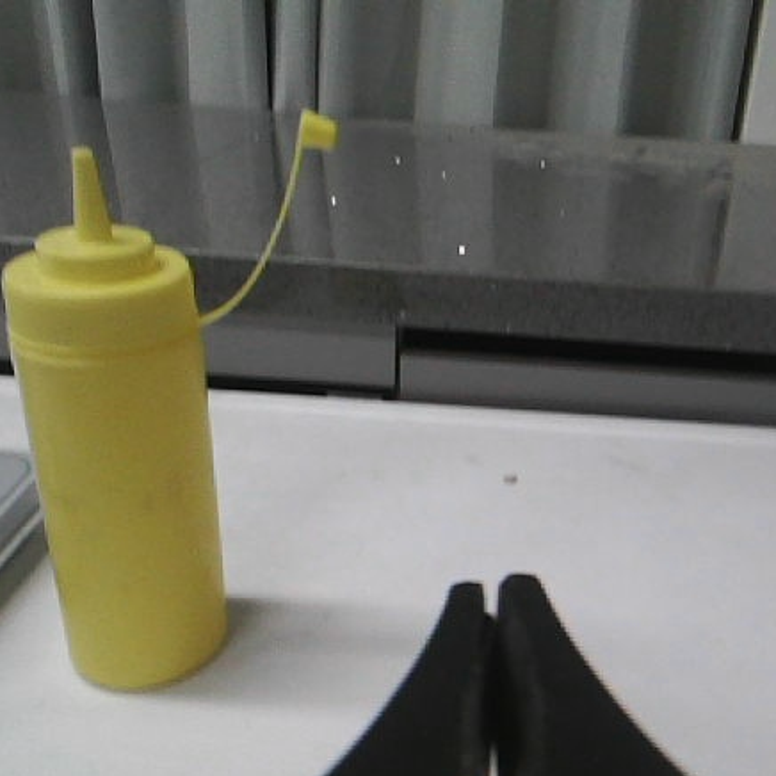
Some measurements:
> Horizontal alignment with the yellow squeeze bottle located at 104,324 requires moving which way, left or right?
Left.
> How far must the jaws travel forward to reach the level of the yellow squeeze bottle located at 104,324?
Around 18.2 cm.
